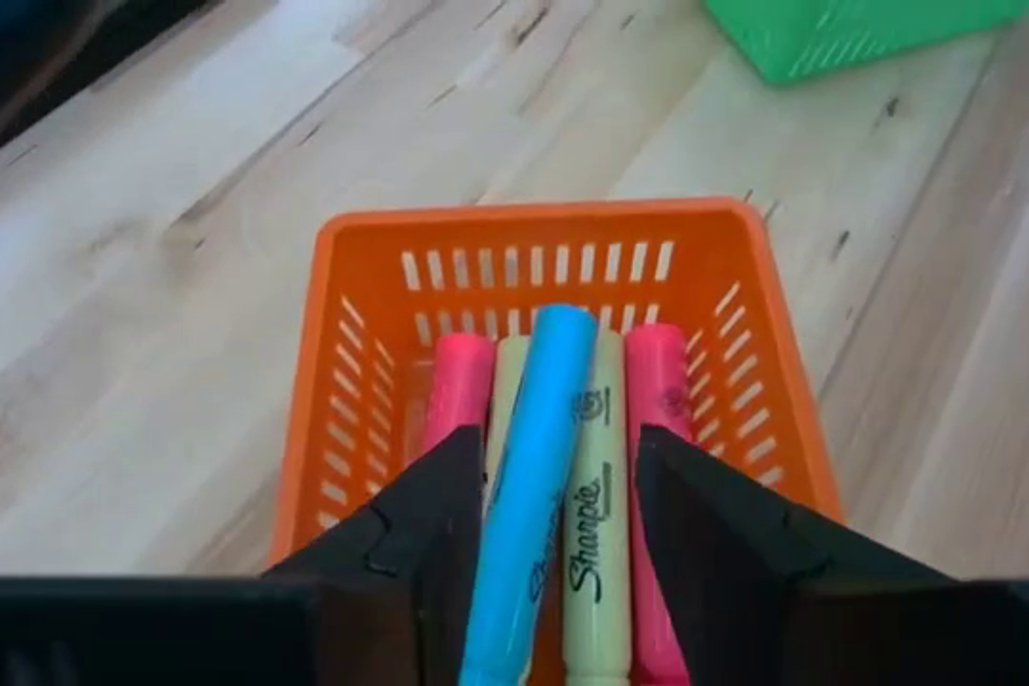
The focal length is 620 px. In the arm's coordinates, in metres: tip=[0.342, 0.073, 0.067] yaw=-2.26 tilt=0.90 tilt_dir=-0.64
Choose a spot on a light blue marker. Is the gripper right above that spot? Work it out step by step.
Light blue marker: pixel (528, 496)
Spot straight below the gripper: (562, 526)
Gap right in the picture ≈ -0.008 m
Gap up in the picture ≈ 0.005 m
Picture right, in the arm's axes = (cos(yaw), sin(yaw)) = (cos(-2.26), sin(-2.26)) = (-0.636, -0.772)
Picture up, in the arm's axes = (-sin(yaw), cos(yaw)) = (0.772, -0.636)
Move = gap right * picture right + gap up * picture up = -0.008 * (-0.636, -0.772) + 0.005 * (0.772, -0.636) = (0.009, 0.003) m
New position = tip + move = (0.342, 0.073) + (0.009, 0.003) = (0.351, 0.076) m
Distance to move = sqrt(0.009^2 + 0.003^2) = 0.009 m
Lined up (within 0.02 m)? 0.009 < 0.02, so yes
